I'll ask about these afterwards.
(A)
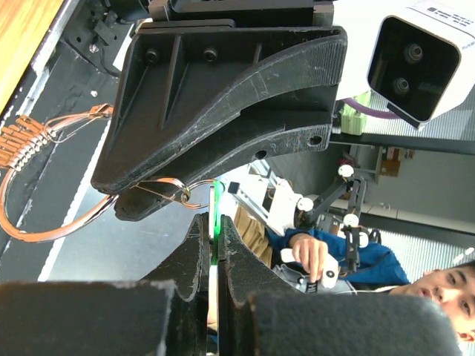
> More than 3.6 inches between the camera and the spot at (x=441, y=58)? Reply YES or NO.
YES
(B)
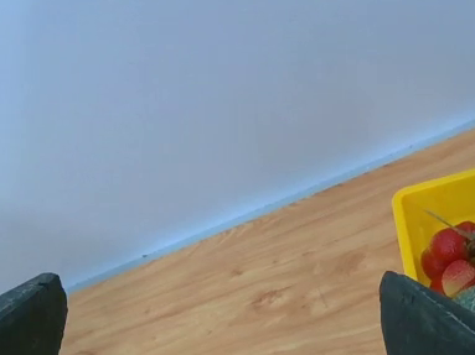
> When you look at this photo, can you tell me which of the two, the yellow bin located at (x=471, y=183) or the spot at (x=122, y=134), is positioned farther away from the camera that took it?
the spot at (x=122, y=134)
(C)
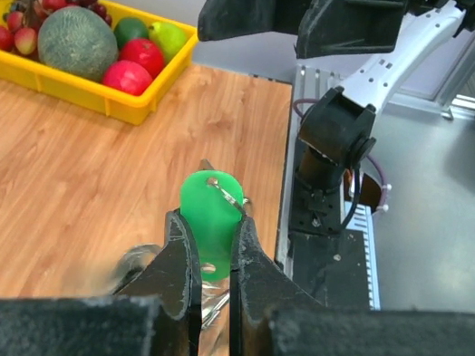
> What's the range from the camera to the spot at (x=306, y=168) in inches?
21.8 inches
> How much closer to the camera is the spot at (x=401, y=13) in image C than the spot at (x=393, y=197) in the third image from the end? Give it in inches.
158.7 inches
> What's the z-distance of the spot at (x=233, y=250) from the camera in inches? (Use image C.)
4.1 inches
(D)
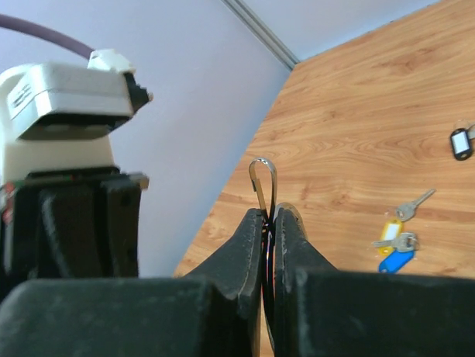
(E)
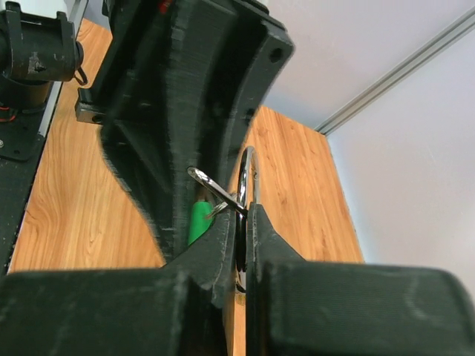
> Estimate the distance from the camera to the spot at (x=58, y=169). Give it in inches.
17.1 inches
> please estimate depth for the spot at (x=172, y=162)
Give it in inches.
5.5 inches
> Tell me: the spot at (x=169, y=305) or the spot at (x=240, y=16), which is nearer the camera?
the spot at (x=169, y=305)
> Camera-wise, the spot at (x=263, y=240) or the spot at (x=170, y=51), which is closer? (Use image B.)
the spot at (x=170, y=51)
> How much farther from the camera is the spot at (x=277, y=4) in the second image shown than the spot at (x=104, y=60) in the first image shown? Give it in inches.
8.6 inches
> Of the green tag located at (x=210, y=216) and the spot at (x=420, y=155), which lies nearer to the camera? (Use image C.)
the green tag located at (x=210, y=216)
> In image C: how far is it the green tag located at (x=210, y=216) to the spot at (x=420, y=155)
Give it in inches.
25.3 inches
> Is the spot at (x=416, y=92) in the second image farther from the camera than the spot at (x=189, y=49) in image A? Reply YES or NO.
YES
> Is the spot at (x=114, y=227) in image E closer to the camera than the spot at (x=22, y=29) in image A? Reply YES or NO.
NO
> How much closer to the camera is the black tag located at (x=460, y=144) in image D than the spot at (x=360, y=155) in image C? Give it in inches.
4.4 inches
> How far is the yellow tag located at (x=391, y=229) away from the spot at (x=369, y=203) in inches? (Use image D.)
2.4 inches
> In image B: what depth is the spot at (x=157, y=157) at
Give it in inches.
29.3 inches
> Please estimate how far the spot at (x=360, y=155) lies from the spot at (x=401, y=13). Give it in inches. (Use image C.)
11.5 inches
